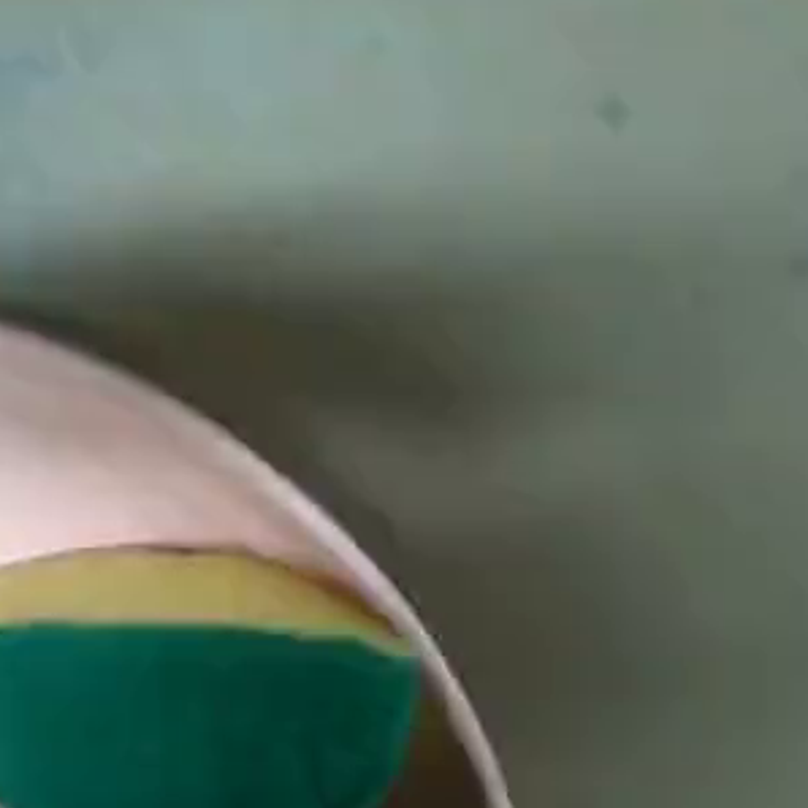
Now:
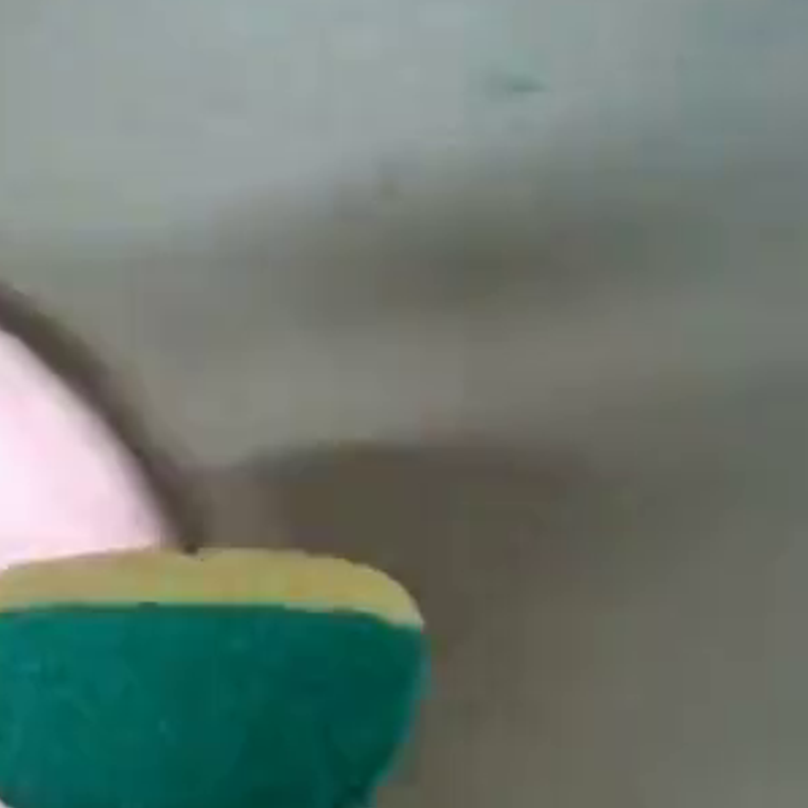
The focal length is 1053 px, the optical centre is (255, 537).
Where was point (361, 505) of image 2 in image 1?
[768, 742]
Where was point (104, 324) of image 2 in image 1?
[392, 468]
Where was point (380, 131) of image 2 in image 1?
out of view
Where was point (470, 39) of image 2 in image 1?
out of view
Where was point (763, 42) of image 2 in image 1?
out of view
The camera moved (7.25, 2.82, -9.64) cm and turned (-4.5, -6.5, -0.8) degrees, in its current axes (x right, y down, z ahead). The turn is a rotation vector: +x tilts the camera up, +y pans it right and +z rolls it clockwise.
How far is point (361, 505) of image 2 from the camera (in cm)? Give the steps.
Match in image 1: (768, 742)
Lens distortion: small
Without the rotation = (768, 742) rotated by (4.5, 6.5, 0.8) degrees = (915, 676)
Disparity in x = 915 - 361 = 554 px
Pixels from centre = 915 - 255 = 660 px
Depth = (focal length · move right - pixels from centre · move ahead) / disparity = (1053 · 7.25 - 660 · (-9.64)) / 554 = (7634.25 - (-6362.4)) / 554 = 13996.65 / 554 = 25.3 cm
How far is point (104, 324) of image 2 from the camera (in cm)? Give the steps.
Match in image 1: (392, 468)
Lens distortion: small
Without the rotation = (392, 468) rotated by (4.5, 6.5, 0.8) degrees = (519, 385)
Disparity in x = 519 - 104 = 415 px
Pixels from centre = 519 - 255 = 264 px
Depth = (focal length · move right - pixels from centre · move ahead) / disparity = (1053 · 7.25 - 264 · (-9.64)) / 415 = (7634.25 - (-2544.96)) / 415 = 10179.21 / 415 = 24.5 cm
